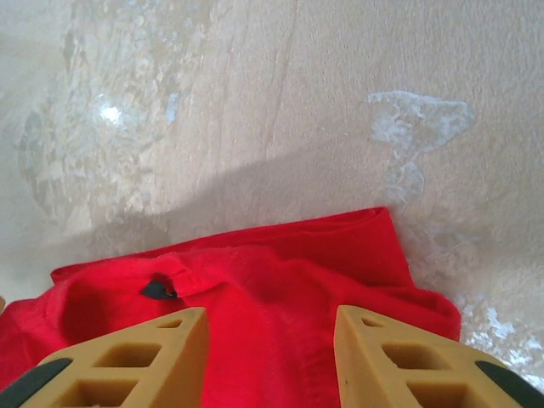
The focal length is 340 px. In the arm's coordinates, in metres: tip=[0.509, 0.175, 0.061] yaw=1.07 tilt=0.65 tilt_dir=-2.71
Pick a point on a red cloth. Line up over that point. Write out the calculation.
Red cloth: at (270, 285)
Spot straight below the gripper: (318, 289)
Error right in the picture ≈ -0.016 m
Error up in the picture ≈ 0.000 m
Picture right, in the arm's axes = (cos(yaw), sin(yaw)) = (cos(1.07), sin(1.07)) = (0.480, 0.877)
Picture up, in the arm's axes = (-sin(yaw), cos(yaw)) = (-0.877, 0.480)
Move = error right × picture right + error up × picture up = -0.016 × (0.480, 0.877) + 0.000 × (-0.877, 0.480) = (-0.008, -0.014) m
Goal = tip + move = (0.509, 0.175) + (-0.008, -0.014) = (0.501, 0.161) m
Distance to move = √((-0.008)² + (-0.014)²) = 0.016 m
Lined up to begin with (within 0.02 m)? 0.016 < 0.02, so yes
